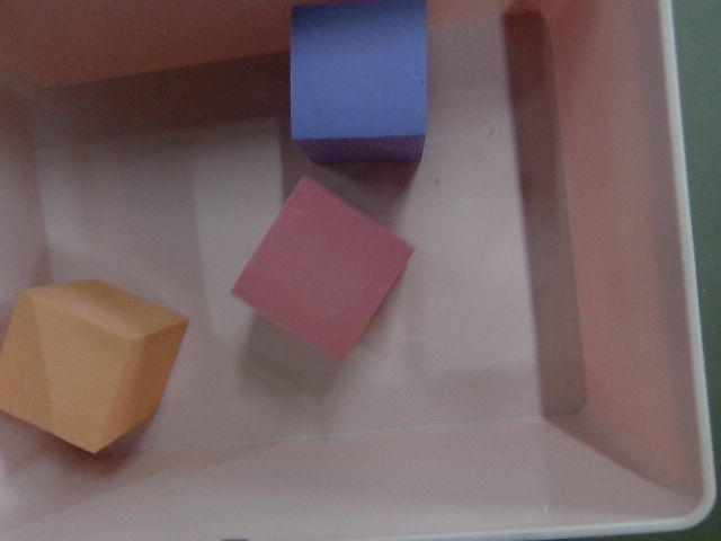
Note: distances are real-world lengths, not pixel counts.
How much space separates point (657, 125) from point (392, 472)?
0.188m

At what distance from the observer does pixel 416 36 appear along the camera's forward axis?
0.231 metres

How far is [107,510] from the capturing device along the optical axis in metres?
0.248

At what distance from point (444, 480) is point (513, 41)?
231 mm

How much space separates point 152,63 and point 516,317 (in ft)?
0.822

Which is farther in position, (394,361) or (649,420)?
(394,361)

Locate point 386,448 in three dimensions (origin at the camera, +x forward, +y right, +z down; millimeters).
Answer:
(278, 13, 96)

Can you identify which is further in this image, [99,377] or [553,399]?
[553,399]

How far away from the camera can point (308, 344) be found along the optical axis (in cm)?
30.0

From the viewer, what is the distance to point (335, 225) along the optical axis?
23.3 centimetres

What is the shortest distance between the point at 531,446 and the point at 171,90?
27.7cm

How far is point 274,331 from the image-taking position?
301 millimetres

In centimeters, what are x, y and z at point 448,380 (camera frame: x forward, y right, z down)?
(29.4, 4.9, 6.3)

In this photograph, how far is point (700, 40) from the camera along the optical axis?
27.8cm

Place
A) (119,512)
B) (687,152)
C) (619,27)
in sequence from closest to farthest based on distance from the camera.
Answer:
1. (619,27)
2. (119,512)
3. (687,152)

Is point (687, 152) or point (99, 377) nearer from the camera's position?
point (99, 377)

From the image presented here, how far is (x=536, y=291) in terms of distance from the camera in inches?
11.39

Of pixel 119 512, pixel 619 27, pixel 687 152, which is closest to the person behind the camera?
pixel 619 27

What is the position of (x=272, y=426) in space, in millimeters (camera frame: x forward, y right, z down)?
(303, -52, 92)

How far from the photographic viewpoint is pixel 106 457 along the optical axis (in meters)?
0.313

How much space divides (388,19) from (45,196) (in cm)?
22.5

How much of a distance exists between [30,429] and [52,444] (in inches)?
0.72

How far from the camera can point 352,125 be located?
234 millimetres
